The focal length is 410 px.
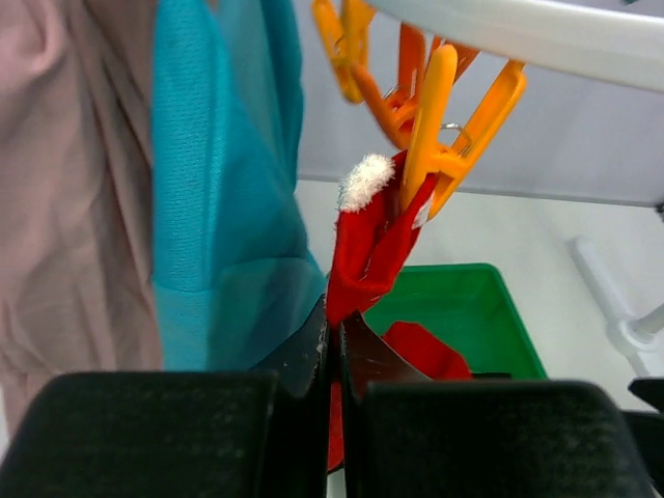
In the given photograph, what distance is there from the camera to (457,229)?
0.707 metres

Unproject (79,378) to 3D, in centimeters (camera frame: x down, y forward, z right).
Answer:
(1.1, 3.4, -2.2)

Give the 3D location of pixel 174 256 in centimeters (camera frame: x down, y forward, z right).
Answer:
(0.2, 12.1, -4.9)

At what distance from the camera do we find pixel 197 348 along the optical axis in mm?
137

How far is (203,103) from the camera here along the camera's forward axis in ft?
0.344

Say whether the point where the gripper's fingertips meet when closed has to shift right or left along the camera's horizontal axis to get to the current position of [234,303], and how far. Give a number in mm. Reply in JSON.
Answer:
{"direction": "left", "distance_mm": 35}

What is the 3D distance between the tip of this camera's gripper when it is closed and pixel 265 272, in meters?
0.032

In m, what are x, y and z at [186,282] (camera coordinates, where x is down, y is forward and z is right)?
(0.010, 0.124, -0.046)

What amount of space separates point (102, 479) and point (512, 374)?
22.44 inches

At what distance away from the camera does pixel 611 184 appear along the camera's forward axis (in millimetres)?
796

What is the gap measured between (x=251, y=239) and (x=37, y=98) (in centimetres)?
7.1

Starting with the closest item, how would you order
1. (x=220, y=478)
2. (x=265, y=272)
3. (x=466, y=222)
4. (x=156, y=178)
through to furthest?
(x=220, y=478), (x=156, y=178), (x=265, y=272), (x=466, y=222)

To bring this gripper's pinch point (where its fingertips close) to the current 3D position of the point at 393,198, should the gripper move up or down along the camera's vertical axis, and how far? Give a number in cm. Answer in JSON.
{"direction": "up", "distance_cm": 3.4}

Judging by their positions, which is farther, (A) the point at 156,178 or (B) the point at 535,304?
(B) the point at 535,304

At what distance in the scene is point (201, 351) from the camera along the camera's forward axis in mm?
138

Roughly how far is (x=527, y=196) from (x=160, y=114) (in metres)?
0.815

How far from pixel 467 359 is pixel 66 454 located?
0.566 meters

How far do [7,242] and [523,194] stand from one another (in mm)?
834

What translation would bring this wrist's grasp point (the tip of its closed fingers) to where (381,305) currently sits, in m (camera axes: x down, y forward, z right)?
(0.060, 0.435, 0.064)

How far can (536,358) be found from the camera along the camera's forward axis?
19.26 inches

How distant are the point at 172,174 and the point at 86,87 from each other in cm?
3.2

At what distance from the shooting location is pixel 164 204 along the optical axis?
4.54 inches

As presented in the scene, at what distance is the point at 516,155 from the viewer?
29.19 inches

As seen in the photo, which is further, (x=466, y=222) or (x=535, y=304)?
(x=466, y=222)

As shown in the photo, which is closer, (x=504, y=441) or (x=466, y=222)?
(x=504, y=441)

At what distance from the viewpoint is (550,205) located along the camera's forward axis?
779mm

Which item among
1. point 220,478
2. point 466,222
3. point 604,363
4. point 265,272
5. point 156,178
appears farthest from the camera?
point 466,222
